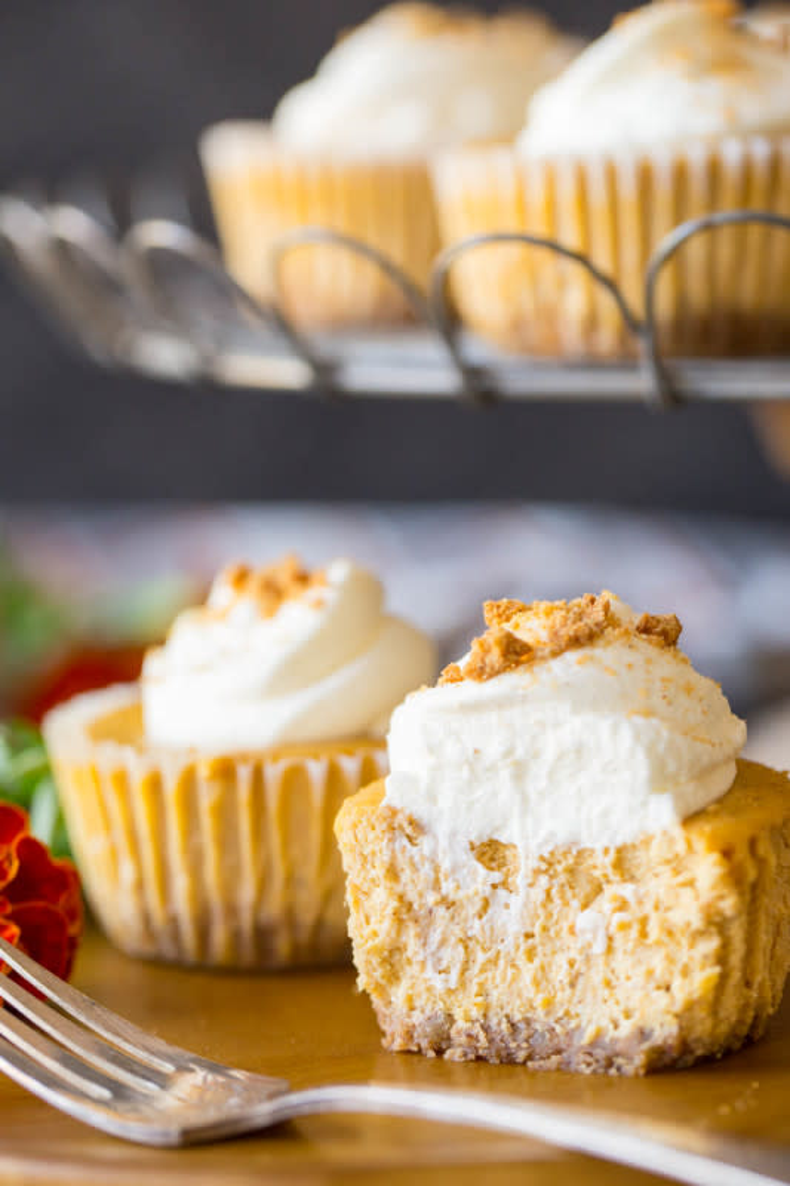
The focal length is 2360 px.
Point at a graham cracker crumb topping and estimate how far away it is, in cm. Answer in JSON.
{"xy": [552, 635], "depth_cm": 32.7}
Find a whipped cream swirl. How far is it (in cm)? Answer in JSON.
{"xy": [563, 740], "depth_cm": 31.9}
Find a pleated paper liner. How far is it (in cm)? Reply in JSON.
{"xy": [206, 841], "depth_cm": 38.3}
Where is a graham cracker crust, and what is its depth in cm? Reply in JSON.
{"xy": [541, 1044], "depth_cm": 32.6}
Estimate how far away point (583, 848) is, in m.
0.32
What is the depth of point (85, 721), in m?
0.41
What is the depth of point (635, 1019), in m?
0.32
